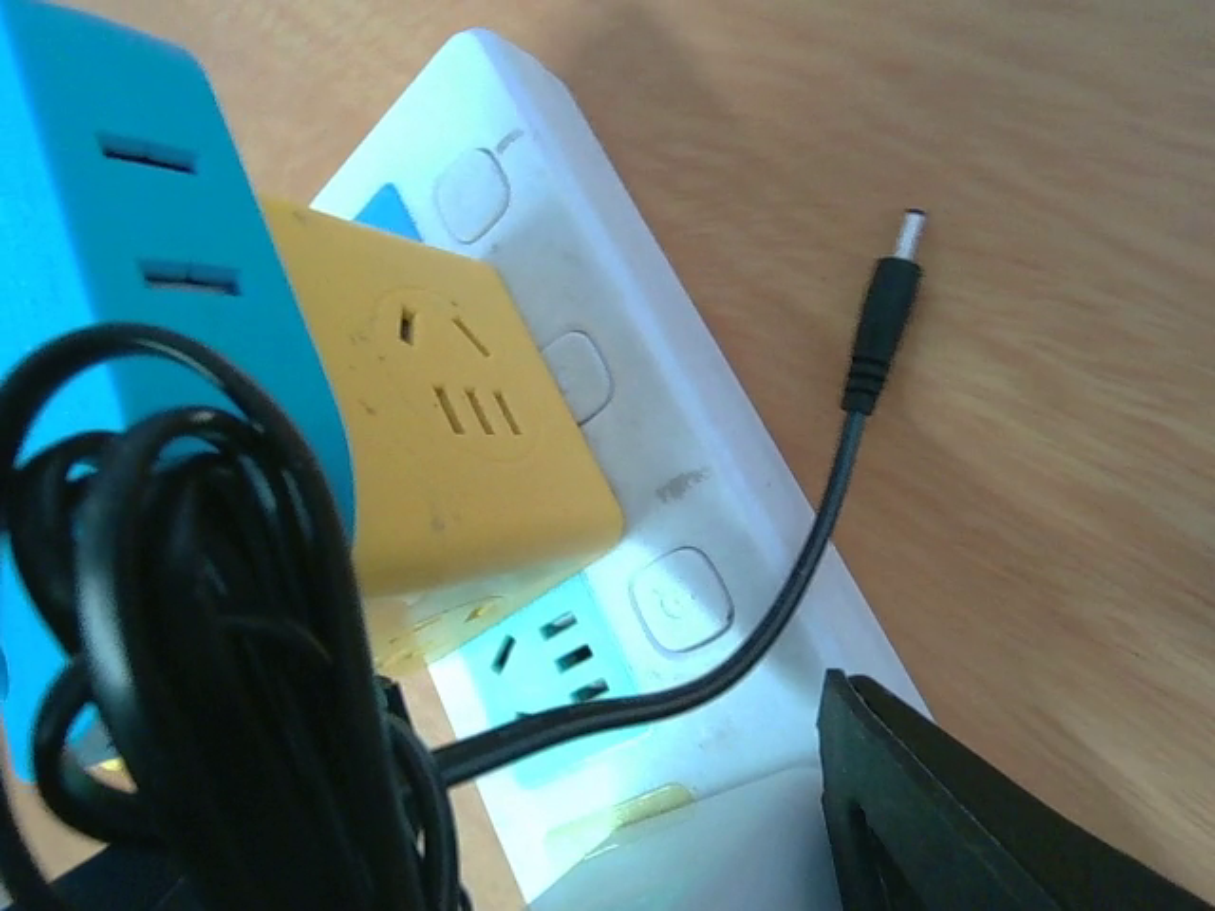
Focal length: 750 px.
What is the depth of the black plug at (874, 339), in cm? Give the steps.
True size ≈ 3.5 cm
Endpoints: (850, 410), (920, 212)
Size in pixels = √((920 − 850)² + (410 − 212)²) = 210 px
Depth = focal length × true size / size in pixels = 750 × 3.5 / 210 = 12.5 cm
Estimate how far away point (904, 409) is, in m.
0.129
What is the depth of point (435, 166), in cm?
14.4
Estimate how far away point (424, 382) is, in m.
0.102
